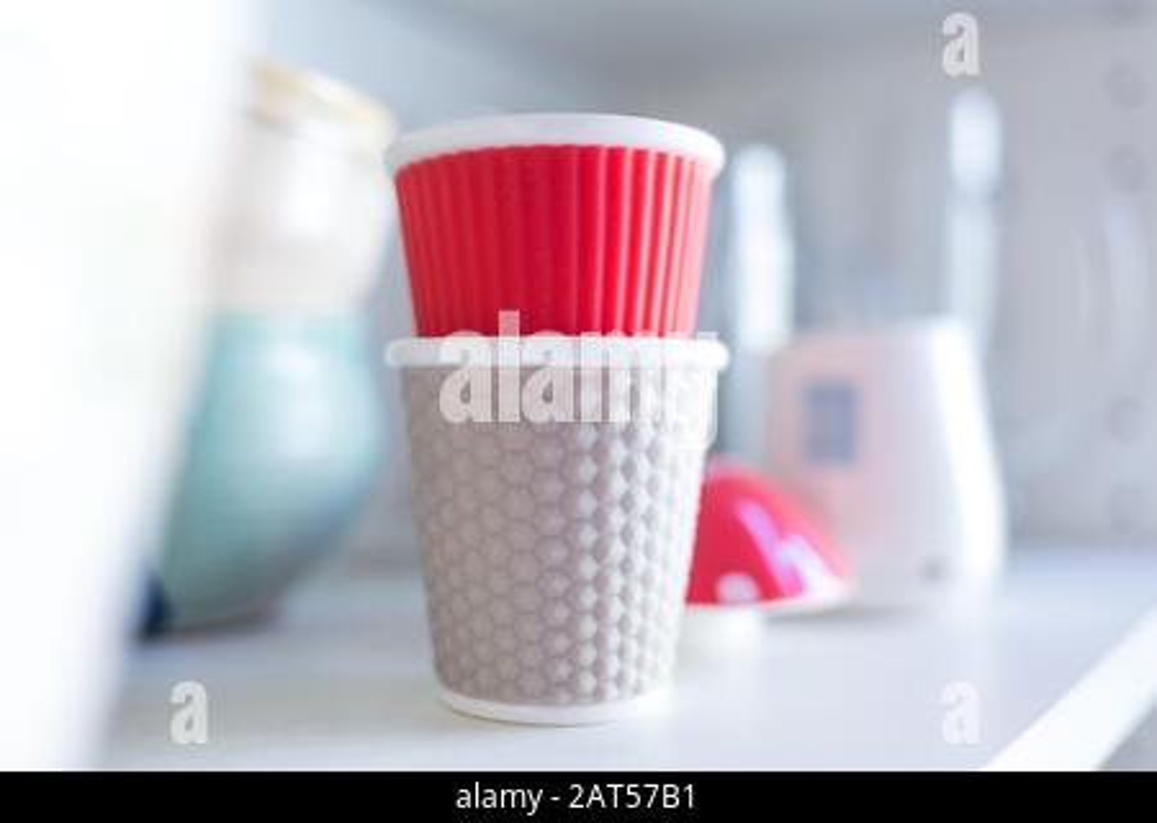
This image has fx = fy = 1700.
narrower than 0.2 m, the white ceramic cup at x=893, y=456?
Yes.
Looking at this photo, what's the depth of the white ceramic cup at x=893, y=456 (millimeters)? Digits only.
547
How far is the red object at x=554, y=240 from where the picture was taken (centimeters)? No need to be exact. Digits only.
40
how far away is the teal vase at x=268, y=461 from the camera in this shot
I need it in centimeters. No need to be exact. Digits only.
48
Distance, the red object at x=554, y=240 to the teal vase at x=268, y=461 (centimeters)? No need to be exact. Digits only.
13
